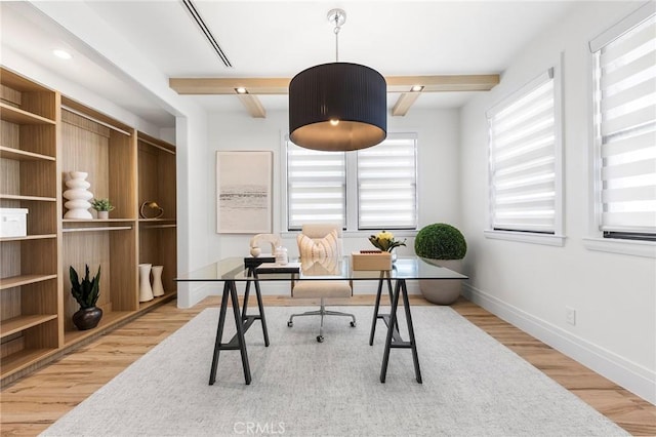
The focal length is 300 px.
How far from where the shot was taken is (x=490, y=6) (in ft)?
7.51

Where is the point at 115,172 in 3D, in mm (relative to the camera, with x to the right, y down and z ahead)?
(-2444, -524, 3484)

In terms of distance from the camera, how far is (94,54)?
2.34m

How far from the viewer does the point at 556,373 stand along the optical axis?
211 centimetres

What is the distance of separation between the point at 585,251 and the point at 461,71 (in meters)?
2.17

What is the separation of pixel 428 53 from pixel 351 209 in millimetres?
2173

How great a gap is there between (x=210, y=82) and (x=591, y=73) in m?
3.44

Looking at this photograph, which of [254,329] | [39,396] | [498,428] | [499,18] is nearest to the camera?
[498,428]

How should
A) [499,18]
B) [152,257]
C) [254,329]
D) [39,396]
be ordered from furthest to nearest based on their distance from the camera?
[152,257]
[254,329]
[499,18]
[39,396]

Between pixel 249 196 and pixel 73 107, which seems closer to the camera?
pixel 73 107

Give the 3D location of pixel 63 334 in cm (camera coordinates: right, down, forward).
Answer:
(-216, 95, 247)

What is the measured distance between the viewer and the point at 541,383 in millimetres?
1982

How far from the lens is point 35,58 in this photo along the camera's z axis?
8.39 feet

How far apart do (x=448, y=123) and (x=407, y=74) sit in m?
1.39

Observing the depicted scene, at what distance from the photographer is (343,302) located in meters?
3.94

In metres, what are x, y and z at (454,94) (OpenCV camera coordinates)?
(1.62, -1.58, 3.88)

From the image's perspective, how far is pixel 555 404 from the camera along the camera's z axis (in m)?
1.76

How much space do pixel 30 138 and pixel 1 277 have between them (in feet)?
3.56

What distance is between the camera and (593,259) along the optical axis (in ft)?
7.12

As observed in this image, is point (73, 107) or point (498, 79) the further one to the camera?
point (498, 79)

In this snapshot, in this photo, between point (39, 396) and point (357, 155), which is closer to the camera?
point (39, 396)

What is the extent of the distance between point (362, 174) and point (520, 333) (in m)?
2.67

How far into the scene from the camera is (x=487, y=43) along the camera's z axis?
2.78 meters
